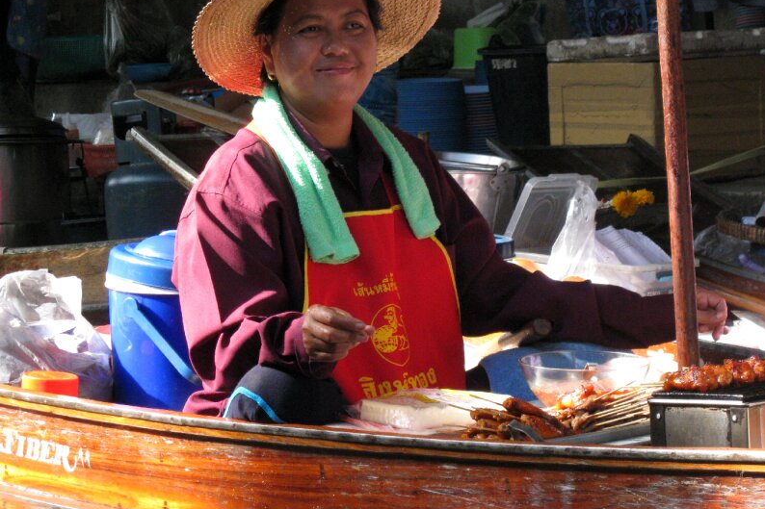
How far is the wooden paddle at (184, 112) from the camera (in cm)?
923.6
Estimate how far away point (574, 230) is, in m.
9.034
